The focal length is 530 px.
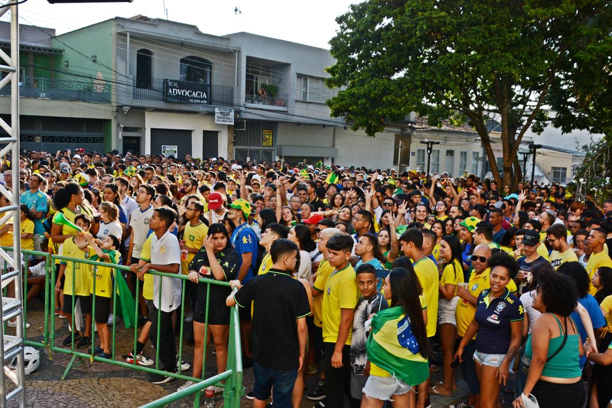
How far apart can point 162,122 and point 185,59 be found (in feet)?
12.2

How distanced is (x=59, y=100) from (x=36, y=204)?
692 inches

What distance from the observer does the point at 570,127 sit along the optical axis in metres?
20.2

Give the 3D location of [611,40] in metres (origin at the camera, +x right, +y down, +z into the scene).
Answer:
(8.92, -4.78, 15.55)

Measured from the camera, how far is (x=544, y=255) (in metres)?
6.44

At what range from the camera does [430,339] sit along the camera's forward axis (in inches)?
230

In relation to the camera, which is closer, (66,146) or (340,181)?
(340,181)

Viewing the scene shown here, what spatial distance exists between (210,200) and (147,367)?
2.54 meters

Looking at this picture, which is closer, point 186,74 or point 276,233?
point 276,233

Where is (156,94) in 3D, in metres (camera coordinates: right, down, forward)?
(-7.27, -5.31, 25.84)

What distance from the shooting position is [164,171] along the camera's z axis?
1487 cm

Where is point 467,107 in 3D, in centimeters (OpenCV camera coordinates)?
(582, -348, 1922)

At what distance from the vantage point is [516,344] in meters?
4.58

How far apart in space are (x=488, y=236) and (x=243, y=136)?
24.9 metres

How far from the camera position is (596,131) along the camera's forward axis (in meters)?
20.0

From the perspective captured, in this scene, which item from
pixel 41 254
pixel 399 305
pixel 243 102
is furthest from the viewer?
pixel 243 102

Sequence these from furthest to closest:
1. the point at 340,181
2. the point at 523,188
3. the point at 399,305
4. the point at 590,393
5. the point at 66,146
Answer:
the point at 66,146 → the point at 340,181 → the point at 523,188 → the point at 590,393 → the point at 399,305

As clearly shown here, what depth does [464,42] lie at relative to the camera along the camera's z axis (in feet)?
55.3

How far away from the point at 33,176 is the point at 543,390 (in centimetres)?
750

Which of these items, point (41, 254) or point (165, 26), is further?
point (165, 26)

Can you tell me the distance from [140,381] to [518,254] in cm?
469

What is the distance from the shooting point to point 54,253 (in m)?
7.19

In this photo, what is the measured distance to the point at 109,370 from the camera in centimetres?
591
